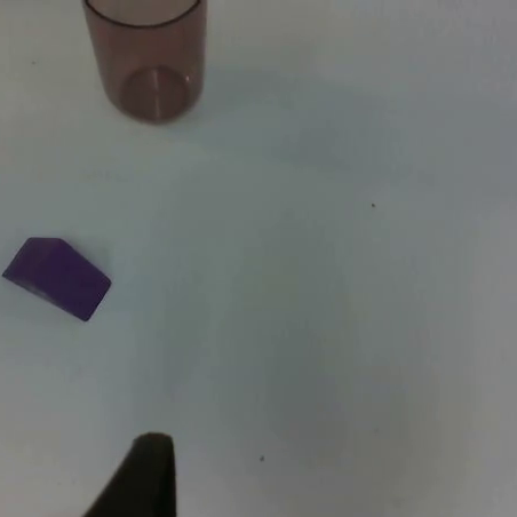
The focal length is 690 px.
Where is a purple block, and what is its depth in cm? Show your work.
Pixel: (45, 268)
Edge pixels: (18, 250), (102, 296)
Apparent size = √((102 − 18)² + (296 − 250)²) = 96 px
True size ≈ 5.7 cm
Distance from the camera = focal length × true size / apparent size = 690 × 5.7 / 96 = 41.0 cm
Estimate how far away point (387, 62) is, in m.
0.47
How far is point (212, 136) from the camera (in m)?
0.45
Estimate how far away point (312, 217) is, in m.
0.43
